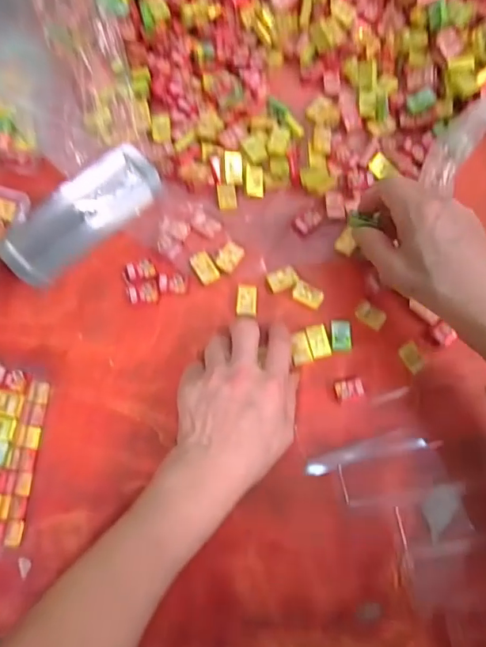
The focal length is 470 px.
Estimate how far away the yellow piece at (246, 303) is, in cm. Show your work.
Endpoints: (247, 284), (245, 316)
Physical span ≈ 2.7 cm
Span in the image = √((247 − 245)² + (316 − 284)²) = 32 px
Distance = focal length × physical span ÷ span in the image = 470 × 2.7 ÷ 32 = 39.7 cm
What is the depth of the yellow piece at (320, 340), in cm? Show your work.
Endpoints: (314, 325), (323, 358)
Physical span ≈ 2.9 cm
Span in the image = √((323 − 314)² + (358 − 325)²) = 34 px
Distance = focal length × physical span ÷ span in the image = 470 × 2.9 ÷ 34 = 40.1 cm
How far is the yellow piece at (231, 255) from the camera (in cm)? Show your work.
Endpoints: (240, 245), (220, 272)
Physical span ≈ 2.9 cm
Span in the image = √((240 − 220)² + (272 − 245)²) = 34 px
Distance = focal length × physical span ÷ span in the image = 470 × 2.9 ÷ 34 = 40.1 cm
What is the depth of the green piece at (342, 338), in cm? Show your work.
Endpoints: (340, 320), (342, 351)
Physical span ≈ 2.7 cm
Span in the image = √((342 − 340)² + (351 − 320)²) = 31 px
Distance = focal length × physical span ÷ span in the image = 470 × 2.7 ÷ 31 = 40.9 cm
